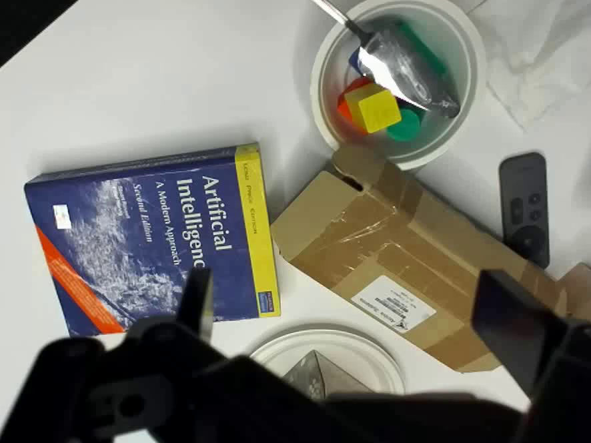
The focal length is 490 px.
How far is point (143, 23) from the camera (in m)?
0.478
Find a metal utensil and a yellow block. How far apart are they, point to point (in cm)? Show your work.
Metal utensil: pixel (392, 62), depth ≈ 43.2 cm
Yellow block: pixel (374, 109), depth ≈ 40.3 cm
Difference across the image ≈ 5.4 cm
Depth difference = 43.2 - 40.3 = 2.9 cm
Straight-line distance = √(difference across the image² + depth difference²) = √(5.4² + 2.9²) = 6.1 cm
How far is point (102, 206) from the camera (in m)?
0.498
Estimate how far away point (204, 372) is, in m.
0.094
